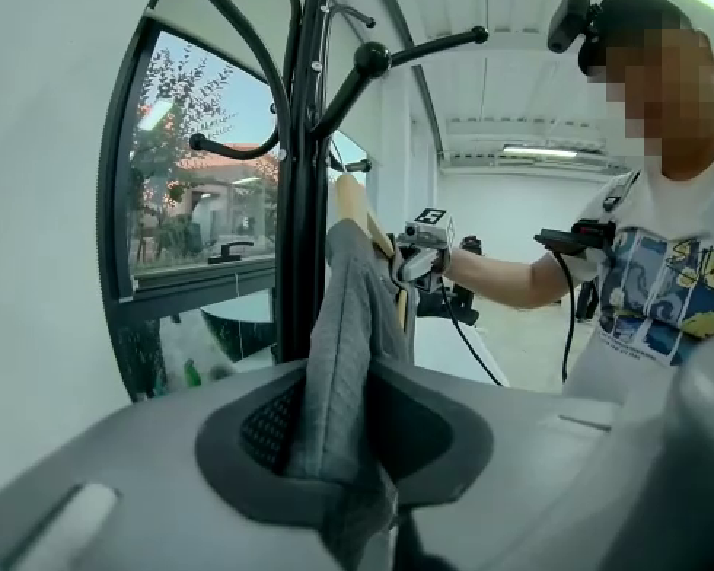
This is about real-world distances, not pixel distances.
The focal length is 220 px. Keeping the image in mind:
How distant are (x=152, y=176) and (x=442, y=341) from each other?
69.76 inches

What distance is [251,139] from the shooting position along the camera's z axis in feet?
2.080

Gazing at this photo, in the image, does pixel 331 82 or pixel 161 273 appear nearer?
pixel 161 273

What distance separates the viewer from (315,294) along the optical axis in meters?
0.227

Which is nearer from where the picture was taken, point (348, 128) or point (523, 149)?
point (348, 128)

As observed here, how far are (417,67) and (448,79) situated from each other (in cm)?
52.8

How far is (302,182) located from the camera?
7.64 inches

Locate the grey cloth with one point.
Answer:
(341, 363)

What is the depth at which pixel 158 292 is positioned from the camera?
0.445 metres

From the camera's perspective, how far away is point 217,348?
0.903m

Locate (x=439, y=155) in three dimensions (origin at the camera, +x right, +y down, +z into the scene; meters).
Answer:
(1.570, -2.367, 3.524)

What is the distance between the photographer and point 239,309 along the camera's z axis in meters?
0.969

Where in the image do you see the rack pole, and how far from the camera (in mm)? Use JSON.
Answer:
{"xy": [299, 174], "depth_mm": 190}

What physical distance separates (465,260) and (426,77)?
2.073m

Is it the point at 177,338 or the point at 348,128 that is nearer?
the point at 177,338

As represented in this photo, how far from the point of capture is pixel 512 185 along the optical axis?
338.1 cm

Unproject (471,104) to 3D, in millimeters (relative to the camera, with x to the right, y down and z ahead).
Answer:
(1479, -2186, 2026)

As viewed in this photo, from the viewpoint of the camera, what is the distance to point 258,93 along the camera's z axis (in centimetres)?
58.6

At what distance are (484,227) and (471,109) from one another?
2.155 meters
